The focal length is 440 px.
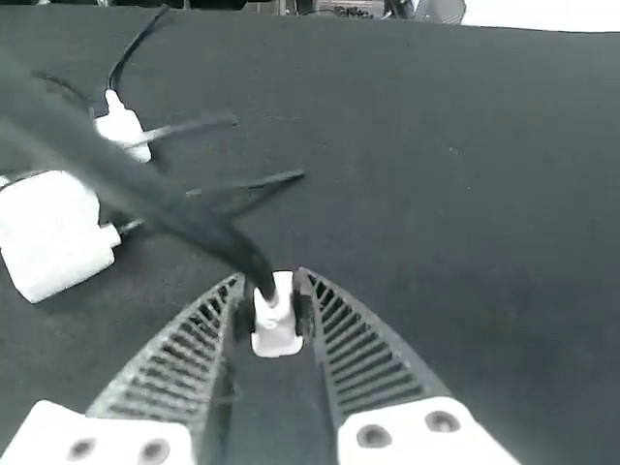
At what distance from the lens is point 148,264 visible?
0.259 meters

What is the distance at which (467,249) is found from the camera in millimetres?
276

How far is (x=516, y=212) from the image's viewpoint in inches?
11.55

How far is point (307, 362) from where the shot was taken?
0.765ft

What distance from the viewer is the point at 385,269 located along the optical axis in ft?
0.871

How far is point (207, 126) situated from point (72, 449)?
273mm

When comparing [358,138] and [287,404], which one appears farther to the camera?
[358,138]

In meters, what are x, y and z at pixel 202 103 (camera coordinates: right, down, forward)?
(-0.077, -0.092, 0.333)

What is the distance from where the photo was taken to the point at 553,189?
12.02 inches

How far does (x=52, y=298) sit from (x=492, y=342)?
24.5 centimetres

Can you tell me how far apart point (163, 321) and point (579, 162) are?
0.304 meters

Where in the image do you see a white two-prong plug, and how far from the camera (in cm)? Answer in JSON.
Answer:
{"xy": [275, 328], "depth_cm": 12.5}

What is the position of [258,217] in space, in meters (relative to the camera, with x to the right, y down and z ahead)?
(-0.030, -0.005, 0.281)

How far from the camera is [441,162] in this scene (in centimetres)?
31.4

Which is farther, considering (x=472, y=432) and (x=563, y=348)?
(x=563, y=348)

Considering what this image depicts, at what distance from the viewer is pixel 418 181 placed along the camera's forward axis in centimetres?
30.3

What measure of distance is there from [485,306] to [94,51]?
1.138 feet

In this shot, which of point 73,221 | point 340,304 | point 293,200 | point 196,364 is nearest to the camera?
point 196,364
